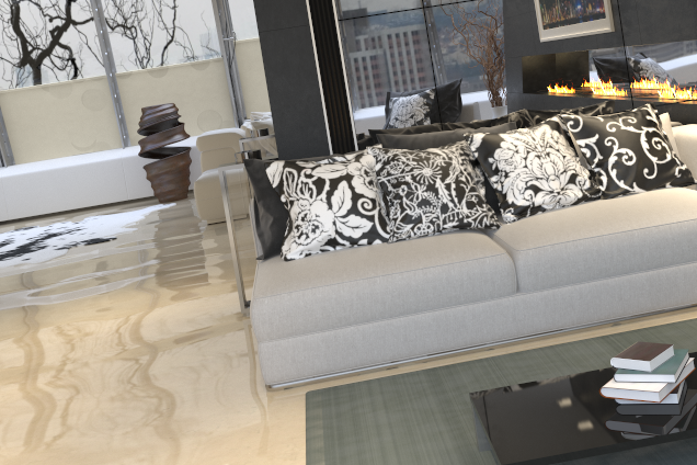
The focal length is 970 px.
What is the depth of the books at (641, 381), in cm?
296.1
